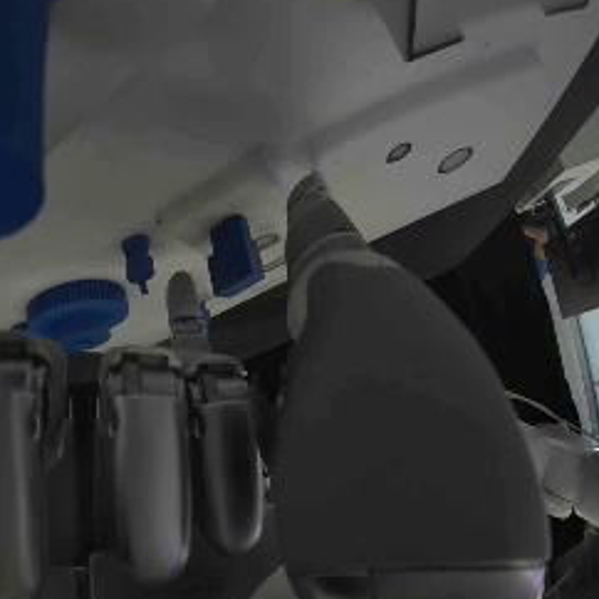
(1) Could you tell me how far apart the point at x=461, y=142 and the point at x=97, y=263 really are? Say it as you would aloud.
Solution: Twenty centimetres.
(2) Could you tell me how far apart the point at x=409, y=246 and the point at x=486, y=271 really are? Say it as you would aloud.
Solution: One hundred twelve centimetres.
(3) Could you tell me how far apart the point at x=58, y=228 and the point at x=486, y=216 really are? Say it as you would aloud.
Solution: Forty-two centimetres.
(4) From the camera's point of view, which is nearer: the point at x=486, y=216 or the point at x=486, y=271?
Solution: The point at x=486, y=216.
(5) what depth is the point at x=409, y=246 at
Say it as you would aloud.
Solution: Thirty-five centimetres.
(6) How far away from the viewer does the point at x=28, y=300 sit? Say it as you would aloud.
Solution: Fourteen centimetres.
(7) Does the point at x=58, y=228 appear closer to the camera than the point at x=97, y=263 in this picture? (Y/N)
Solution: Y.
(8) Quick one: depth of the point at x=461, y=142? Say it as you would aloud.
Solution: Sixteen centimetres.
